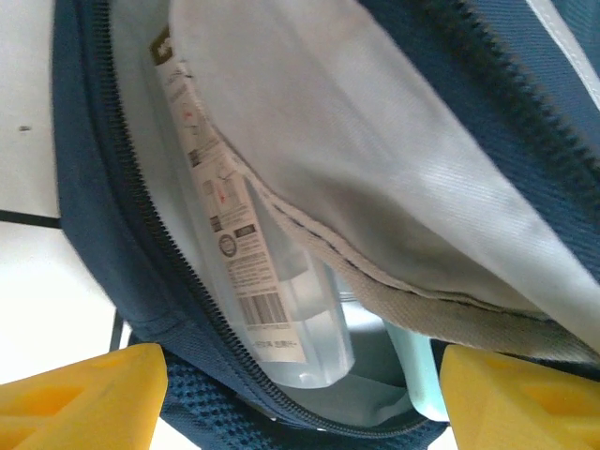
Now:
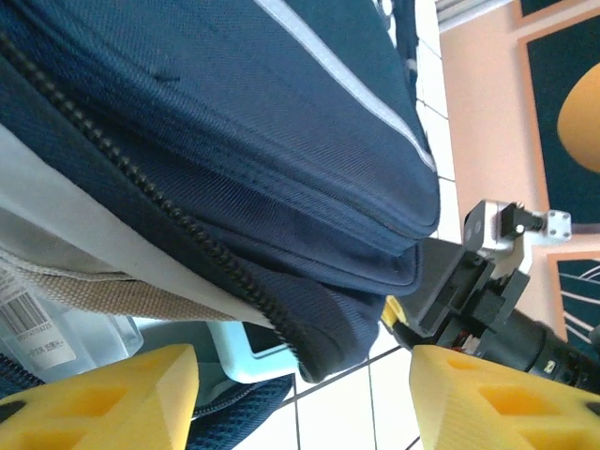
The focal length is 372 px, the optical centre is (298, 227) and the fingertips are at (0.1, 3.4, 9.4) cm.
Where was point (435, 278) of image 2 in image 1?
out of view
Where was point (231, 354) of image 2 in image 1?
[422, 385]
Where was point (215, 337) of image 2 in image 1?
[404, 358]
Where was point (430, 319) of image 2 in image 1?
out of view
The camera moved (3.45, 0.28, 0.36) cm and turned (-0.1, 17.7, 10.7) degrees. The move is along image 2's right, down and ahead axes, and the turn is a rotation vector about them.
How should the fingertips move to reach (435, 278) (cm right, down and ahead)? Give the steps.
In image 1: out of view, so can't triangulate
Estimated depth: about 23.0 cm
Right of the camera = (x - centre x) * depth / focal length = (435 - 298) * 23.0 / 372 = 8.5 cm
Down from the camera = (y - centre y) * depth / focal length = (278 - 227) * 23.0 / 372 = 3.2 cm
From the fingertips = (right, down, depth) - fingertips = (8.5, 3.2, 23.0) - (0.1, 3.4, 9.4) = (8.4, -0.2, 13.6) cm
Between the fingers? no
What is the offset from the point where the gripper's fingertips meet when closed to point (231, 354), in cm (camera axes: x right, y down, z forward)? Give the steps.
In image 1: (422, 385)
Lens distortion: small
With the camera's turn undone = (422, 385) rotated by (0.1, -17.7, -10.7) degrees = (328, 361)
Shift in x = 328 - 231 = 97 px
Pixels from centre = 328 - 298 = 30 px
Depth = (focal length * move right - pixels from centre * move ahead) / shift = (372 * 3.45 - 30 * 0.36) / 97 = (1283.4 - 10.8) / 97 = 1272.6 / 97 = 13.1 cm
Right of the camera = (x - centre x) * depth / focal length = (231 - 298) * 13.1 / 372 = -2.4 cm
Down from the camera = (y - centre y) * depth / focal length = (354 - 227) * 13.1 / 372 = 4.5 cm
From the fingertips = (right, down, depth) - fingertips = (-2.4, 4.5, 13.1) - (0.1, 3.4, 9.4) = (-2.5, 1.1, 3.7) cm
Between the fingers? no
